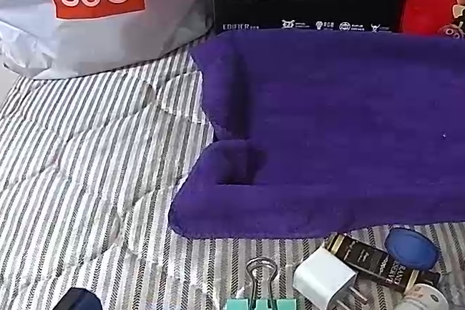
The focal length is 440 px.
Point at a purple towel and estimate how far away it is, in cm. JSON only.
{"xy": [388, 127], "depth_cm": 37.8}
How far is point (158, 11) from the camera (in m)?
0.391
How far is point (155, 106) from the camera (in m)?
0.395
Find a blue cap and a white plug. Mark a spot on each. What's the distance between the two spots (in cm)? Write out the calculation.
Blue cap: pixel (410, 246), depth ≈ 26.2 cm
White plug: pixel (325, 288), depth ≈ 25.0 cm
Gap in the image plane ≈ 5.8 cm
Depth gap = 26.2 − 25.0 = 1.2 cm
Straight-line distance = √(gap in the image plane² + depth gap²) = √(5.8² + 1.2²) = 5.9 cm
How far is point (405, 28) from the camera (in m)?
0.467
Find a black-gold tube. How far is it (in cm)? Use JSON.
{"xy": [378, 259], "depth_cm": 28.0}
